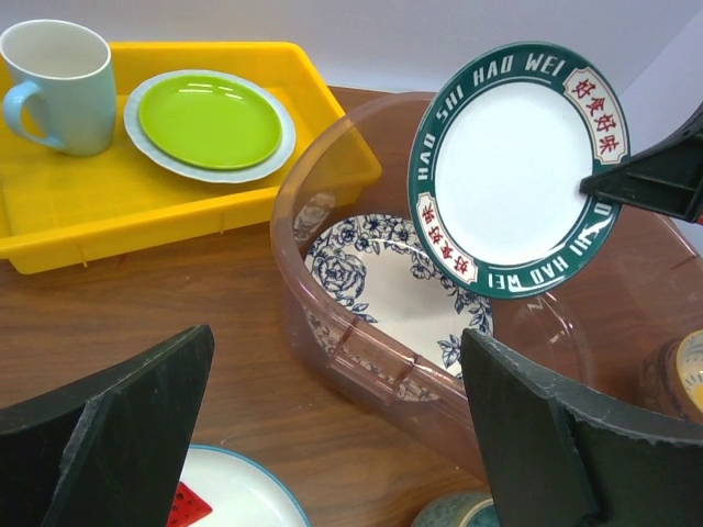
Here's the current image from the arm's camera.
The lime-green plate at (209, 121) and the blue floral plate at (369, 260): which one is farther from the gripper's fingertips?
The lime-green plate
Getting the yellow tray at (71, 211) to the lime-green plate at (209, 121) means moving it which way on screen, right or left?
Right
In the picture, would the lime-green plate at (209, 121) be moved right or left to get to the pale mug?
Left
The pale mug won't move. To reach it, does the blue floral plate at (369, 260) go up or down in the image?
Up
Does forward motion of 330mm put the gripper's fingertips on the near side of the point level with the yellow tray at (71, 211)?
No
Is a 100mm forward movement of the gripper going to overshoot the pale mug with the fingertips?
No
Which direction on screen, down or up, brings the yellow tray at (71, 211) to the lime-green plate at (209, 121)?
Up
